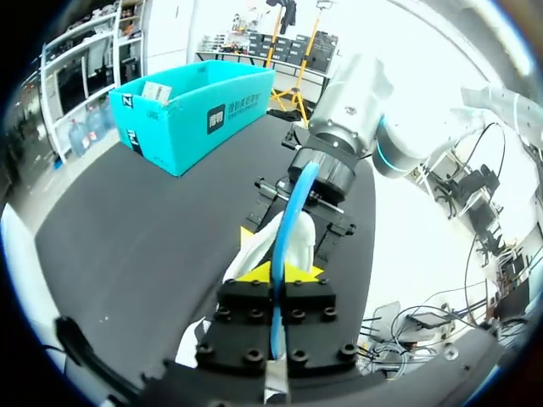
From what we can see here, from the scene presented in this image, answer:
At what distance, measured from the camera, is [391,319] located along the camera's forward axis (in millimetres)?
599

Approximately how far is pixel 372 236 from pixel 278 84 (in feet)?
10.008

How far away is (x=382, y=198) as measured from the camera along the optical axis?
1669mm

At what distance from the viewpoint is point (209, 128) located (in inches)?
13.26

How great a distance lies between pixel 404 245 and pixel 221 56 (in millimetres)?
3929

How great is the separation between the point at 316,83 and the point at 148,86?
8.993 feet

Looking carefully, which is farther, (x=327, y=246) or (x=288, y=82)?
(x=288, y=82)

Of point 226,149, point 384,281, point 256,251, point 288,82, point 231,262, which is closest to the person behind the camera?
point 256,251

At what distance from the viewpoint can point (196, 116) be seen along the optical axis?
278 mm

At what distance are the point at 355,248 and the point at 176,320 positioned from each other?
320 mm

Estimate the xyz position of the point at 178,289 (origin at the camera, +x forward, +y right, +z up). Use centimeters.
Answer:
(19.8, -13.3, -12.4)

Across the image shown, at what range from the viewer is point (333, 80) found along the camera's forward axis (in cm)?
21.5

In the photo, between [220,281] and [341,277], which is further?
[341,277]

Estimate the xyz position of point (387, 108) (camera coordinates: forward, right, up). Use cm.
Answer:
(20.7, 17.1, 13.9)

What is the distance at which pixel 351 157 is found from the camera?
7.34 inches

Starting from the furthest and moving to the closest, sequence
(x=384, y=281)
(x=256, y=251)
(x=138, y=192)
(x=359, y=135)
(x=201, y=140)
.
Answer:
(x=384, y=281) > (x=201, y=140) > (x=138, y=192) > (x=359, y=135) > (x=256, y=251)

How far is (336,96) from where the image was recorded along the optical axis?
20.0 cm

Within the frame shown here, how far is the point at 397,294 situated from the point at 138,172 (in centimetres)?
165.3

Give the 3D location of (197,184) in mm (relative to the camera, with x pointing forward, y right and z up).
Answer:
(319, -149, 29)

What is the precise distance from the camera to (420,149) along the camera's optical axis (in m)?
0.196

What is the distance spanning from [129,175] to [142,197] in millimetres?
85

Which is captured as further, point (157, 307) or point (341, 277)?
point (341, 277)

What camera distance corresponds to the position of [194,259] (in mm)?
232
